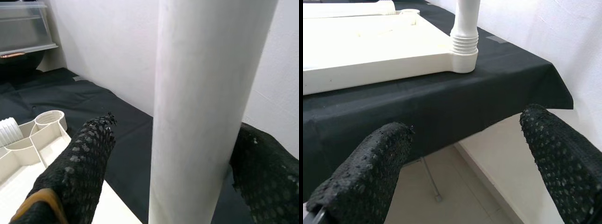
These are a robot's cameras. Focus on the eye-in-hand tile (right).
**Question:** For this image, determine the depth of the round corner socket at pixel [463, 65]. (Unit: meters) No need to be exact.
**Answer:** 0.32

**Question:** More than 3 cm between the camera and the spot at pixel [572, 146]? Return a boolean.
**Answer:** True

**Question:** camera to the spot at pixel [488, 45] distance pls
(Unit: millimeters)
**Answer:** 462

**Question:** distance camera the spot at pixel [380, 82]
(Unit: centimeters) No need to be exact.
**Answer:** 29

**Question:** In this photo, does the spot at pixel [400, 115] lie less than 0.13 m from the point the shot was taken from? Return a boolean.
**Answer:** False

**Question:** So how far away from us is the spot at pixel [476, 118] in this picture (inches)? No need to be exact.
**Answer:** 13

